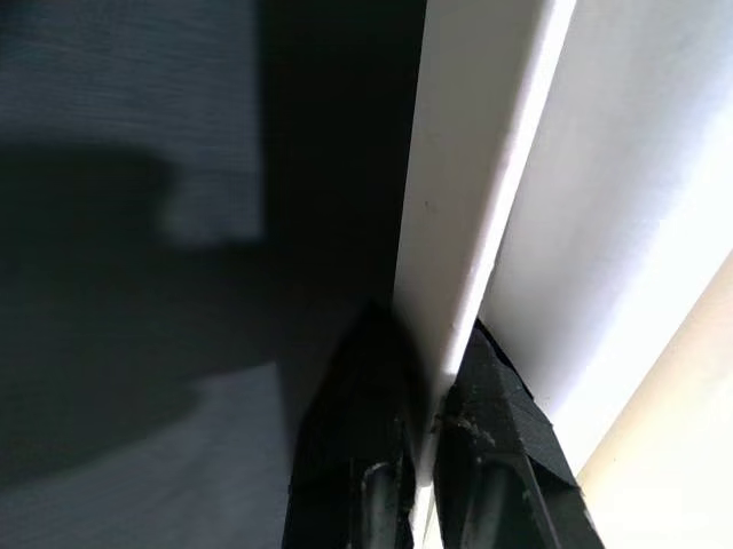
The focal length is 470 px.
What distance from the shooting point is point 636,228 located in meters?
0.07

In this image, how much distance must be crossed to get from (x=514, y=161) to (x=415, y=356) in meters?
0.04

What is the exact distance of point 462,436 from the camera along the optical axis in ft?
0.21

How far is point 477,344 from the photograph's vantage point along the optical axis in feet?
0.24

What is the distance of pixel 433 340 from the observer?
0.234 feet

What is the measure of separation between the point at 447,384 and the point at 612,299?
0.099ft

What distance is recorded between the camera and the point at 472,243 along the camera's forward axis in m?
0.06

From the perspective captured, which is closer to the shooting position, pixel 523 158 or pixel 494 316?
pixel 523 158

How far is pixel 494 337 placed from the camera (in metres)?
0.08

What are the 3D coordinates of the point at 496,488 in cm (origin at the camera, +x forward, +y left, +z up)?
(6.1, -1.7, -2.9)

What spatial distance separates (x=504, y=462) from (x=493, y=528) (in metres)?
0.01

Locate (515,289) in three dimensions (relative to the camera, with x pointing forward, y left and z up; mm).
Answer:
(79, -25, -3)

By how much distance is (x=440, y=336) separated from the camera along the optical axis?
6.9 cm

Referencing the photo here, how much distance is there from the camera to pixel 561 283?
74mm

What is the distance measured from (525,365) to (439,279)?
0.087 feet

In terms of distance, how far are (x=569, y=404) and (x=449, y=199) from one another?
46mm

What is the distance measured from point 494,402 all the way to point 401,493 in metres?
0.02

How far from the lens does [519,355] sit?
8.2 cm

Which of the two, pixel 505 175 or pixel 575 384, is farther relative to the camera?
pixel 575 384

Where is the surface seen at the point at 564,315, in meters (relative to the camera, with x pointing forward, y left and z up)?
(0.076, -0.032, -0.007)
